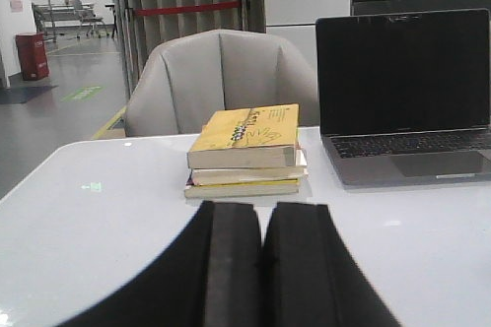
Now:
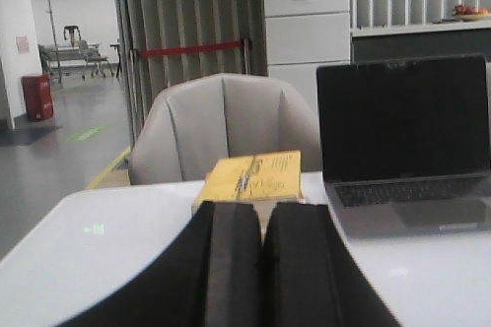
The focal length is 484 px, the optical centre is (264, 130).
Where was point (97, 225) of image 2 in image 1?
[92, 173]
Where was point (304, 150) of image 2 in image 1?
[301, 104]
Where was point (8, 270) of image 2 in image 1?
[2, 213]
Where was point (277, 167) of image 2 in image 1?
[274, 119]
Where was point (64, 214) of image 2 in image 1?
[59, 162]
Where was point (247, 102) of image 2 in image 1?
[245, 58]
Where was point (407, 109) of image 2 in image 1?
[408, 62]
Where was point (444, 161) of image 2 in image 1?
[443, 115]
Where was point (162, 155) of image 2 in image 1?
[158, 108]
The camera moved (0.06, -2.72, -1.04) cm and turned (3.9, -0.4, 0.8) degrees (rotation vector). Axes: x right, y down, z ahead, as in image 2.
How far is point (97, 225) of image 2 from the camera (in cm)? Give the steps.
Same point in image 1: (92, 173)
Lens distortion: small
With the camera's turn undone = (92, 173) rotated by (-3.9, 0.4, -0.8) degrees = (95, 209)
Shift in y = 209 - 225 = -16 px
Pixels from centre = 209 - 130 = 79 px
Depth = (focal length × move down - pixels from centre × move ahead) / shift = (484 × (-2.72) - 79 × (-1.04)) / (-16) = (-1316.48 - (-82.16)) / (-16) = -1234.32 / (-16) = 77.1 cm
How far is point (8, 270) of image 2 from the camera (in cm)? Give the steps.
Same point in image 1: (2, 213)
Lens distortion: small
With the camera's turn undone = (2, 213) rotated by (-3.9, 0.4, -0.8) degrees = (4, 251)
Shift in y = 251 - 270 = -19 px
Pixels from centre = 251 - 130 = 121 px
Depth = (focal length × move down - pixels from centre × move ahead) / shift = (484 × (-2.72) - 121 × (-1.04)) / (-19) = (-1316.48 - (-125.84)) / (-19) = -1190.64 / (-19) = 62.7 cm
